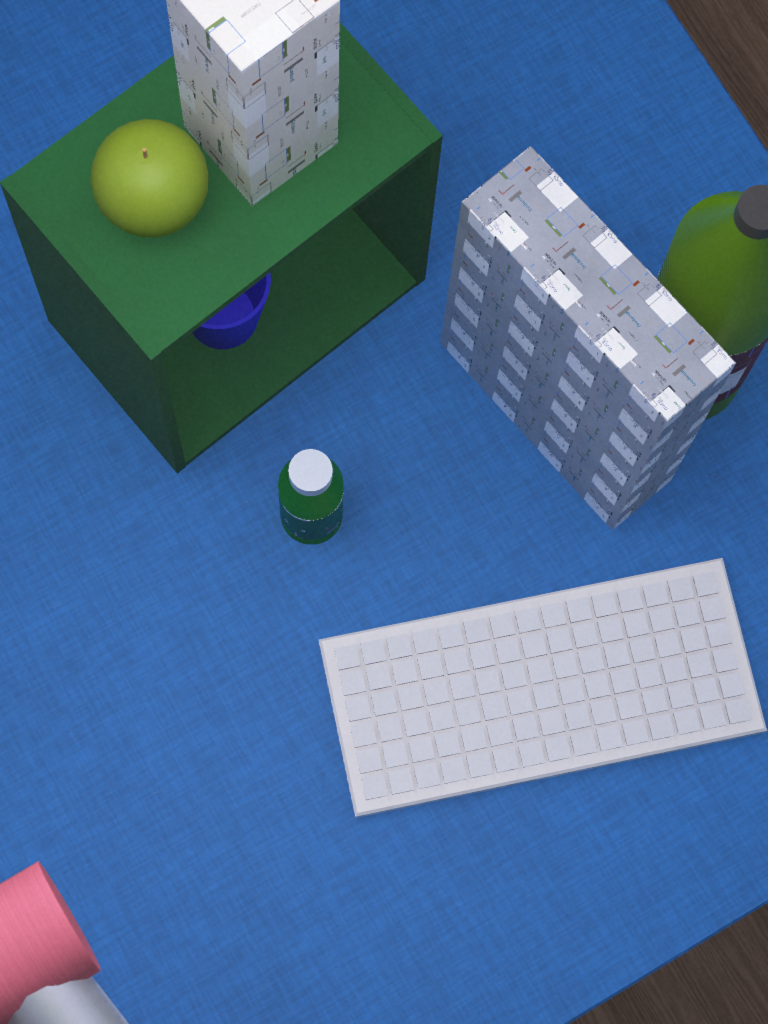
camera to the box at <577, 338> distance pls That's 1.43 meters.
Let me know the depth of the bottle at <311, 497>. I'd say 1.55 meters.
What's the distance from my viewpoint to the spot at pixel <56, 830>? Depth: 1.59 meters.
